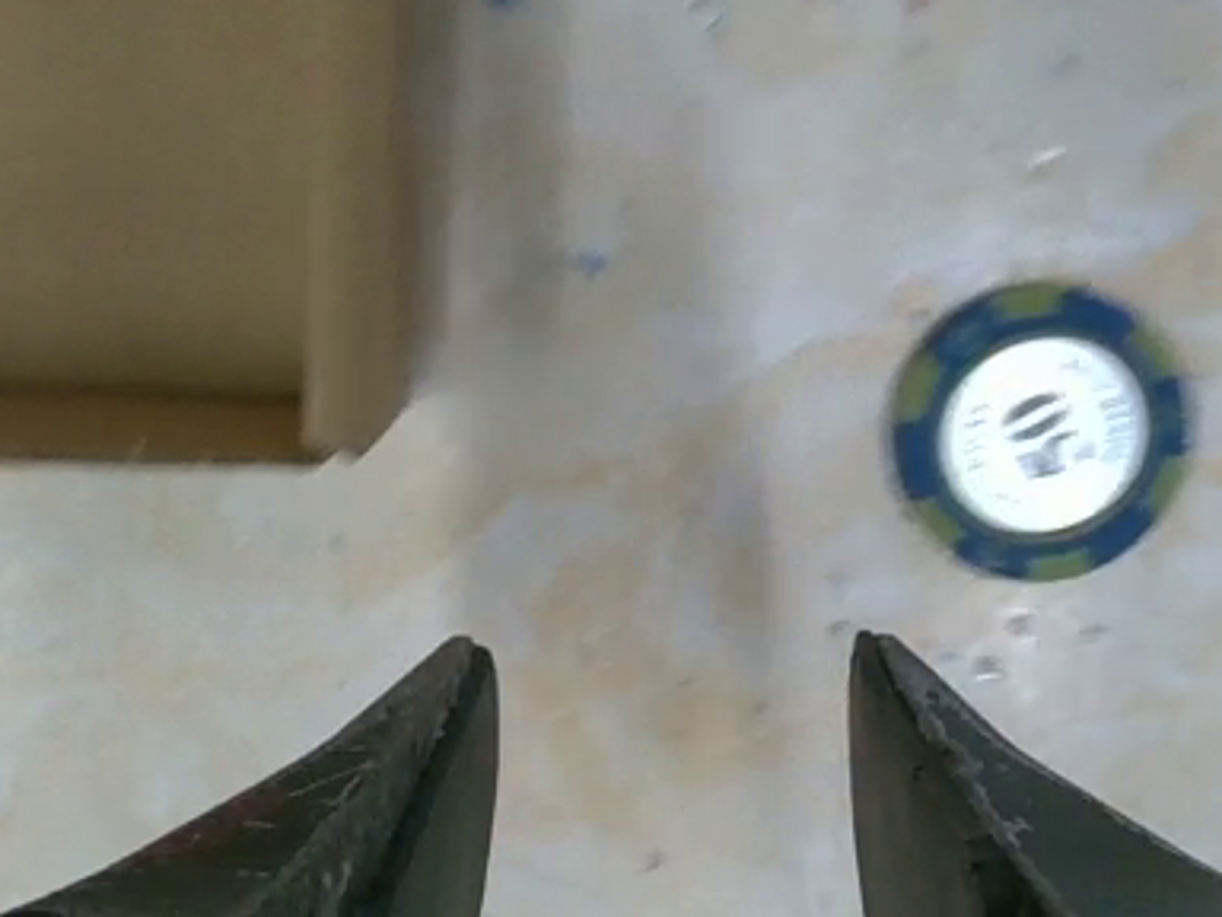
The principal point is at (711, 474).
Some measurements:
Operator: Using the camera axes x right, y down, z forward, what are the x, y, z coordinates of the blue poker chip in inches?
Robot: (1.7, -0.3, 7.2)
